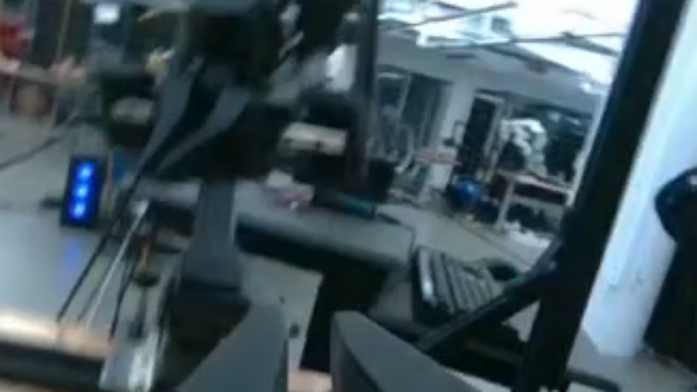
How far back from the lens is the spot at (327, 236)? No need to be exact.
Answer:
About 1035 millimeters from the camera.
How far back from the lens is the spot at (567, 275)? No need to be exact.
Answer:
About 722 millimeters from the camera.
How far back from the lens is the spot at (520, 206)? No need to be exact.
Answer:
About 4276 millimeters from the camera.
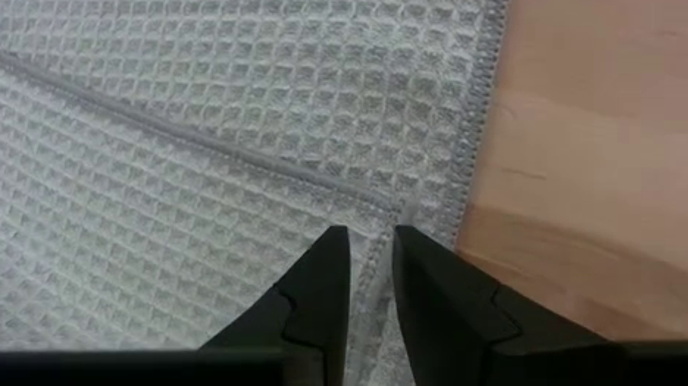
How far back from the lens is the spot at (294, 160)? No need to be exact.
Answer:
About 142 millimeters from the camera.
How far back from the lens is the spot at (197, 300)? No need to be exact.
Answer:
About 151 millimeters from the camera.
How far back from the lens is the spot at (65, 168)? No need to be exact.
Answer:
About 168 millimeters from the camera.
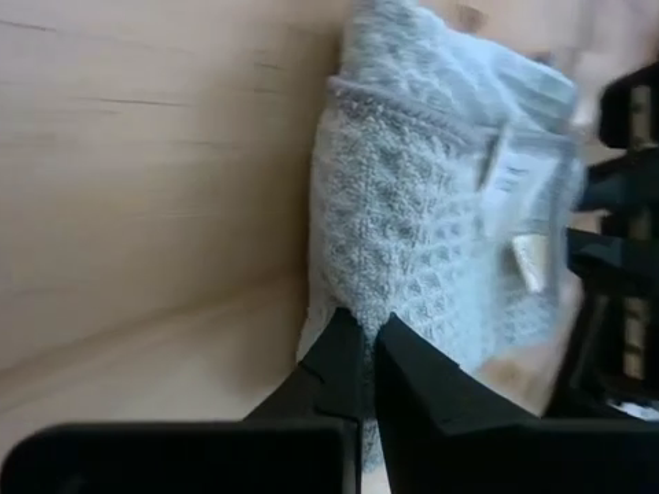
How far back from the lens is the spot at (213, 176)? No need to be exact.
Answer:
About 94 millimeters from the camera.
How far back from the lens is the spot at (463, 209)? No need to be exact.
Answer:
About 152 millimeters from the camera.
How far back from the lens is the spot at (260, 286)? No need to be exact.
Answer:
About 115 millimeters from the camera.
